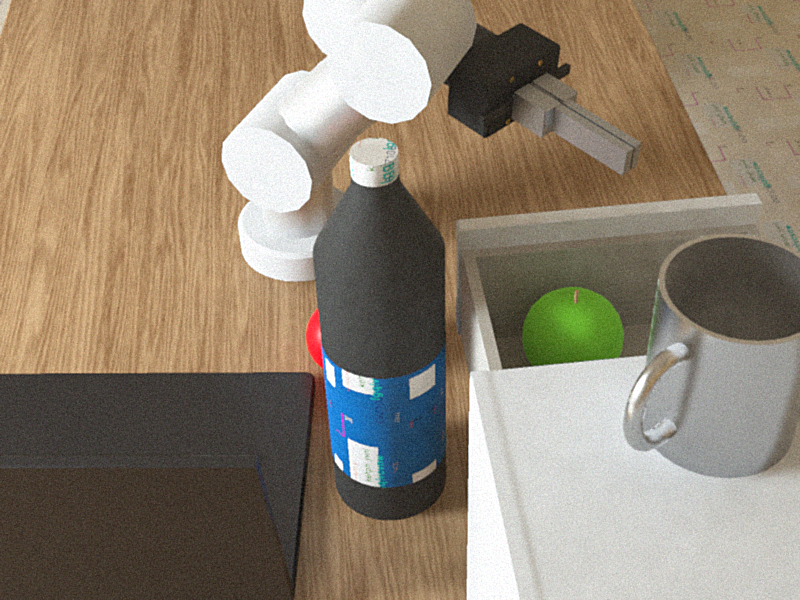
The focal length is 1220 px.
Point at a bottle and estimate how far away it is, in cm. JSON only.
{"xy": [383, 340], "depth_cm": 80.1}
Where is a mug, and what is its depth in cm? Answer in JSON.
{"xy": [716, 377], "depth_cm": 60.3}
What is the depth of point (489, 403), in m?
0.694
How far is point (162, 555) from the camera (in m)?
0.805
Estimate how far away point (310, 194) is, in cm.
106.4
